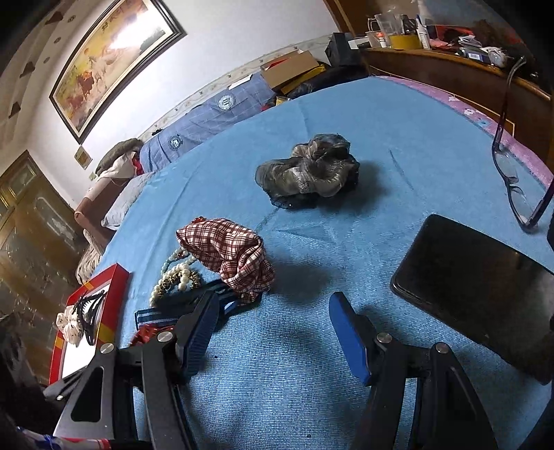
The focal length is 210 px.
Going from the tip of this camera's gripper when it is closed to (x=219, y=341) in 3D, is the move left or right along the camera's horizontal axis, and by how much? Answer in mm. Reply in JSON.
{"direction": "left", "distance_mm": 46}

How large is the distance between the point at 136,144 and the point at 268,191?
2289 millimetres

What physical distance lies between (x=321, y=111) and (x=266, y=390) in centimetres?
48.2

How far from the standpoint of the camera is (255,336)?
0.496ft

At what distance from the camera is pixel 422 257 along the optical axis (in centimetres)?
12.2

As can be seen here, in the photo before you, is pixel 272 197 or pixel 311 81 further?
pixel 311 81

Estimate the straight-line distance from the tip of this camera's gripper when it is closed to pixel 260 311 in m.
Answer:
0.042

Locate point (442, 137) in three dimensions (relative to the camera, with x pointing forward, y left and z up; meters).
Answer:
(0.192, -0.228, 0.137)

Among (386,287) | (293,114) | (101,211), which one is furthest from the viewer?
(101,211)

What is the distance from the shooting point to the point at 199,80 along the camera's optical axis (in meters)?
1.374

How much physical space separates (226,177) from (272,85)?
1.059m

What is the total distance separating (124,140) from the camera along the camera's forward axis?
1736 millimetres

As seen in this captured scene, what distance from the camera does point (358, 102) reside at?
0.352 metres

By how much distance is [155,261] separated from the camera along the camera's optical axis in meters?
0.291

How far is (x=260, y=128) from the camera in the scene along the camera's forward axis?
0.463 m

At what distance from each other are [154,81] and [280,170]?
2.092 metres

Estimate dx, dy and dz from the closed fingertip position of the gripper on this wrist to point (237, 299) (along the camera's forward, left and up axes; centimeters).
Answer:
(3.6, 3.0, -1.2)

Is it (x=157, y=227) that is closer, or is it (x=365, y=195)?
(x=365, y=195)

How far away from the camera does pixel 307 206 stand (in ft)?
0.718

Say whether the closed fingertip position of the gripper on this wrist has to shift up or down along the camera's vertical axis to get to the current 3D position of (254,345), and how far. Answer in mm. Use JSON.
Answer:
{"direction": "down", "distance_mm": 43}

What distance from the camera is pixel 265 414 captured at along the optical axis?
0.349ft

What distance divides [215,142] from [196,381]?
59.1cm

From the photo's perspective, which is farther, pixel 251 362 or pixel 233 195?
pixel 233 195

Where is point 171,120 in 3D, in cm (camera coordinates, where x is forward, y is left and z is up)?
(162.9, 96.5, 113.1)

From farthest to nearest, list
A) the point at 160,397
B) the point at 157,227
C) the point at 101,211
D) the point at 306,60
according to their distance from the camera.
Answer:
1. the point at 101,211
2. the point at 306,60
3. the point at 157,227
4. the point at 160,397

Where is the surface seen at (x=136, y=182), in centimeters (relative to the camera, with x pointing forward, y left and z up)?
(159.6, 123.8, 51.6)

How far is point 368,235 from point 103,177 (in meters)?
2.148
